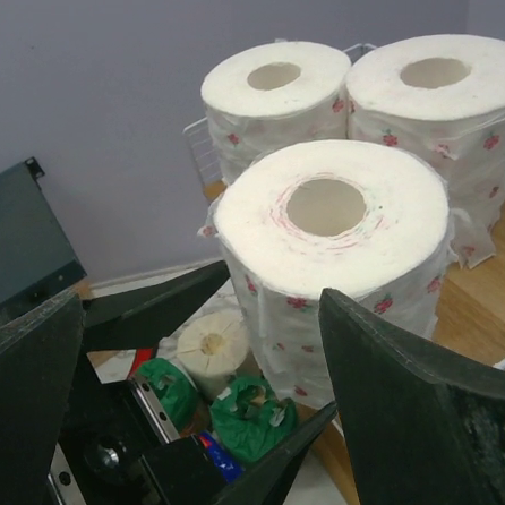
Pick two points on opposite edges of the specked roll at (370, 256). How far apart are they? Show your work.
Real span ~ 10.3 cm
Edges: (238, 296), (451, 233)
Span in pixels = sqrt((451 - 238)**2 + (296 - 233)**2) = 222 px
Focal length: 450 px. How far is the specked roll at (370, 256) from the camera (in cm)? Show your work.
Depth = focal length * real span / span in pixels = 450 * 10.3 / 222 = 20.9 cm
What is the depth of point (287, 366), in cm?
23.6
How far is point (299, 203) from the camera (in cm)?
22.9
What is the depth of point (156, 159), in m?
0.797
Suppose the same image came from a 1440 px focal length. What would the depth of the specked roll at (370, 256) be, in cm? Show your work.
Depth = focal length * real span / span in pixels = 1440 * 10.3 / 222 = 66.8 cm
